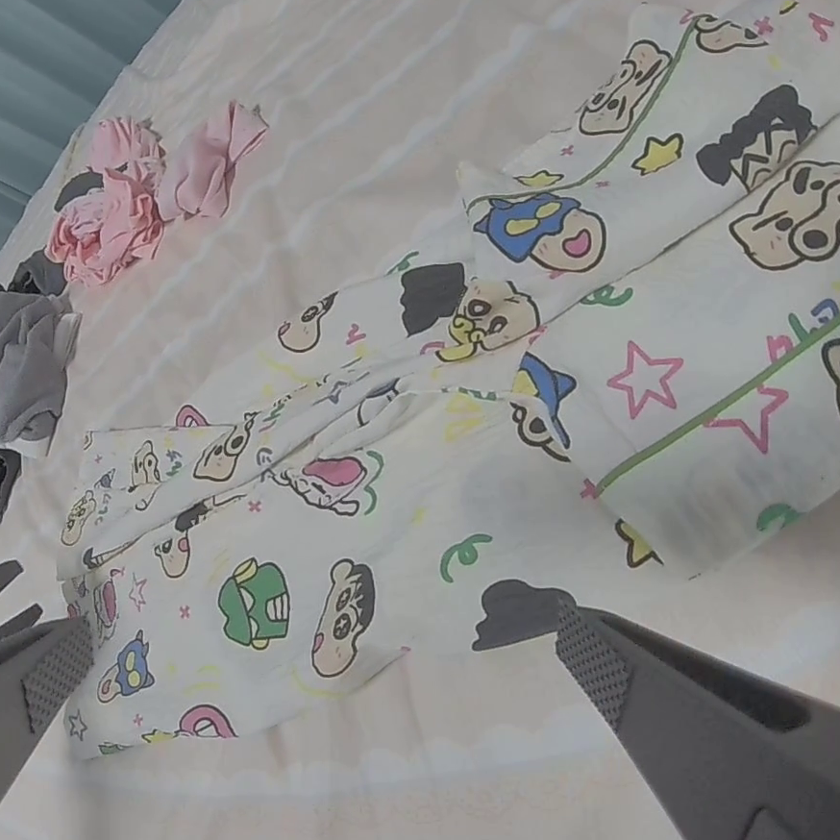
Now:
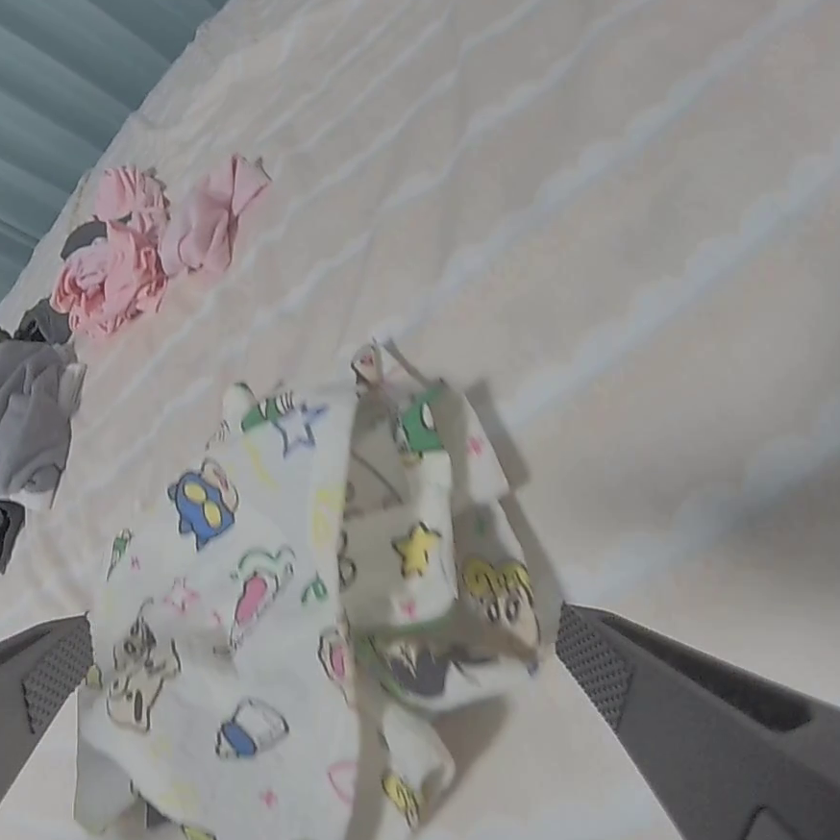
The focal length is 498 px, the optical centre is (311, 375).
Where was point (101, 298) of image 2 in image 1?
[96, 246]
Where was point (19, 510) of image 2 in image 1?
[16, 458]
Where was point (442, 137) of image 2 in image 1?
[439, 82]
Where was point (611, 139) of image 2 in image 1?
[605, 85]
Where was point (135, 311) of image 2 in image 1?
[131, 258]
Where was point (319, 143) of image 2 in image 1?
[317, 89]
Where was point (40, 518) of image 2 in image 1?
[37, 465]
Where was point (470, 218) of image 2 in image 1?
[465, 158]
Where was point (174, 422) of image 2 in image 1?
[171, 363]
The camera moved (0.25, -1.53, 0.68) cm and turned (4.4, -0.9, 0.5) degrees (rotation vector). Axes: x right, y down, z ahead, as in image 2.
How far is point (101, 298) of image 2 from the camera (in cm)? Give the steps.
Same point in image 1: (96, 246)
Lens distortion: too large to triangulate
Depth ≈ 54.6 cm
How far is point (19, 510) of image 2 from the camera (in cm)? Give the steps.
Same point in image 1: (16, 458)
Lens distortion: too large to triangulate
Depth ≈ 57.5 cm
